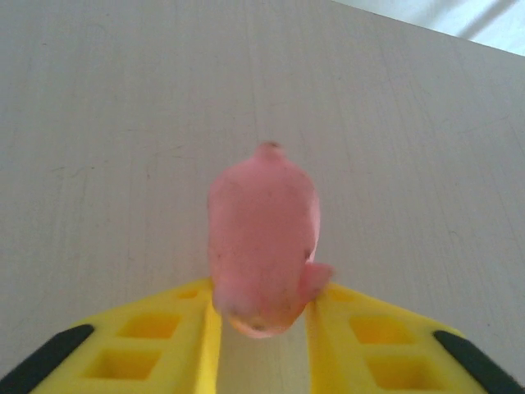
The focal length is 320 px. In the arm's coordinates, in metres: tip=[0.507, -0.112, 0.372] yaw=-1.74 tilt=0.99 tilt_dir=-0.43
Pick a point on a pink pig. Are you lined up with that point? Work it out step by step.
Pink pig: pixel (263, 200)
Going straight down, the gripper lands at: (264, 295)
Offset right in the picture ≈ -0.009 m
Offset up in the picture ≈ 0.022 m
Picture right, in the arm's axes = (cos(yaw), sin(yaw)) = (cos(-1.74), sin(-1.74)) = (-0.168, -0.986)
Picture up, in the arm's axes = (-sin(yaw), cos(yaw)) = (0.986, -0.168)
Move = offset right · picture right + offset up · picture up = -0.009 · (-0.168, -0.986) + 0.022 · (0.986, -0.168) = (0.023, 0.005) m
New position = tip + move = (0.507, -0.112) + (0.023, 0.005) = (0.530, -0.107) m
Length of the move = √(0.023² + 0.005²) = 0.024 m
Lined up (within 0.02 m)? 0.024 ≥ 0.02, so no
